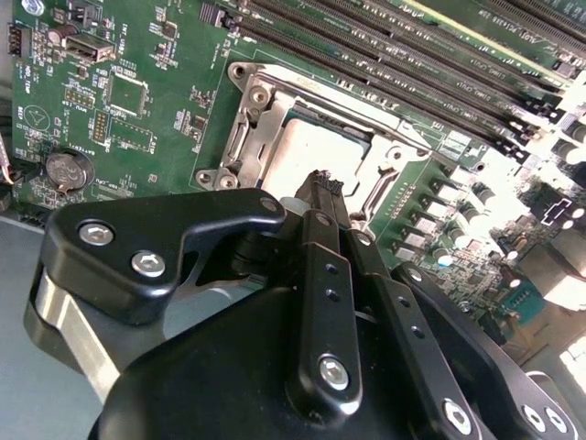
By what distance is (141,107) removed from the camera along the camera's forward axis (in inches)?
6.69

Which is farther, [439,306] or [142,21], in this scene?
[142,21]

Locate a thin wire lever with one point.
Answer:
(377,188)

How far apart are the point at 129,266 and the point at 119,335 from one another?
13mm

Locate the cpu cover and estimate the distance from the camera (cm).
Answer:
[249,137], 17.0 cm

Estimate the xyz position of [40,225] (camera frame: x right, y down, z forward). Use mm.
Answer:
(-141, 4, 201)

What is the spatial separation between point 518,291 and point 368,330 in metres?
0.18

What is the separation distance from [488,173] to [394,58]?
0.255ft

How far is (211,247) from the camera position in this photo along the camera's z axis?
10.3cm

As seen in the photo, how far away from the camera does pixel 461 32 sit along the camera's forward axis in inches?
5.76

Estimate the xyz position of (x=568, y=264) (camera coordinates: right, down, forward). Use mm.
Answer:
(143, 24, 185)

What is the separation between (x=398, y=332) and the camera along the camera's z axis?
0.266 ft

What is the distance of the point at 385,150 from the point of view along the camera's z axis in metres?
0.17

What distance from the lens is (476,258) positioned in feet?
0.69

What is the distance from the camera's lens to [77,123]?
0.573ft

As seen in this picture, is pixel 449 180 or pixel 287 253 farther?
pixel 449 180

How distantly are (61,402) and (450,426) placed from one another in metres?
0.14

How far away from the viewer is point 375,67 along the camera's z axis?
15.4 centimetres

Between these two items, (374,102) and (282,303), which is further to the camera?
(374,102)
